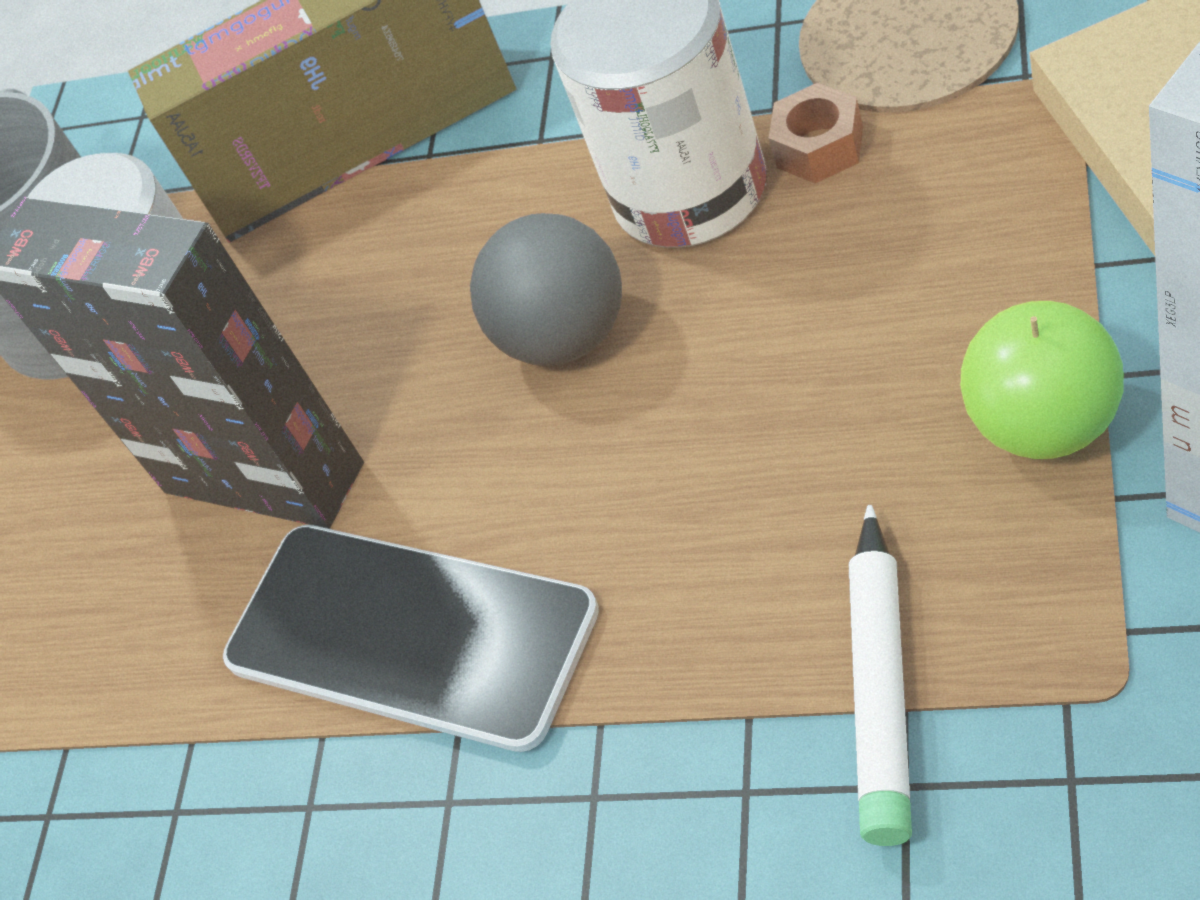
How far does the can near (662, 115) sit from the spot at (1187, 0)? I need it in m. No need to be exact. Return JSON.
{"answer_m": 0.24}
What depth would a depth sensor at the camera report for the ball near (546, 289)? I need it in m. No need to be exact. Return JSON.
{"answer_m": 0.78}
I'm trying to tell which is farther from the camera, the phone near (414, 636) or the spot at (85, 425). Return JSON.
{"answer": "spot at (85, 425)"}
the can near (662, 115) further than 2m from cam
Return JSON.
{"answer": false}
